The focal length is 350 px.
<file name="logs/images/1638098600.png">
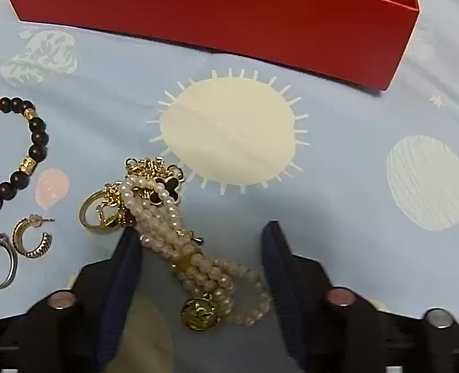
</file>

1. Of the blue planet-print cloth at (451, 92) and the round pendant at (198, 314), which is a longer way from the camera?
The blue planet-print cloth.
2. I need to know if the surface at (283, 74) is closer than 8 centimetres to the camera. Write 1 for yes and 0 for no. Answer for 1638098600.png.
0
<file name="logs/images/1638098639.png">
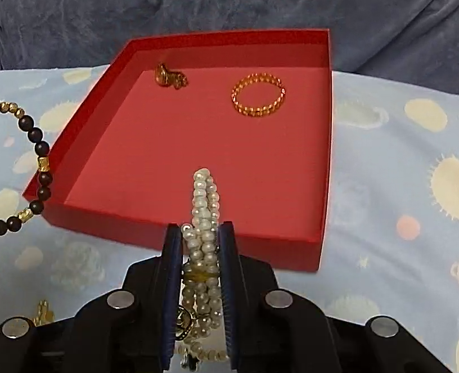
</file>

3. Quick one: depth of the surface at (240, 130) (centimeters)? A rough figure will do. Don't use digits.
Thirty-three centimetres.
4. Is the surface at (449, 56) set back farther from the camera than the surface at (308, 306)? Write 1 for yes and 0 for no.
1
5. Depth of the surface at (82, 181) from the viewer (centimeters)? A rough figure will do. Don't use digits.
Thirty-two centimetres.
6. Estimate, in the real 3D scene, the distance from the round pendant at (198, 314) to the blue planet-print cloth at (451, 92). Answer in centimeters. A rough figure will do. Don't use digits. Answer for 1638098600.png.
Seventeen centimetres.
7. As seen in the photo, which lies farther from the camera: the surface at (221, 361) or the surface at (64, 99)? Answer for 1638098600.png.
The surface at (64, 99).
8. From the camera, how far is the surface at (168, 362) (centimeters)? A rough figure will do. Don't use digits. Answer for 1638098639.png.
Seven centimetres.
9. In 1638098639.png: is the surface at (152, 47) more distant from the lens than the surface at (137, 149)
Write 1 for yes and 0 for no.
1
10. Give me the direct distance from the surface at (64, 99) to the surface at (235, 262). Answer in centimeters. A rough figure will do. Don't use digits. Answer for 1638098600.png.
Eleven centimetres.
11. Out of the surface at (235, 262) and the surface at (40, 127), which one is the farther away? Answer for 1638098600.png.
The surface at (40, 127).
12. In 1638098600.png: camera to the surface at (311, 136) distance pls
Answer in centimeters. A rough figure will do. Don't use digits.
Fifteen centimetres.
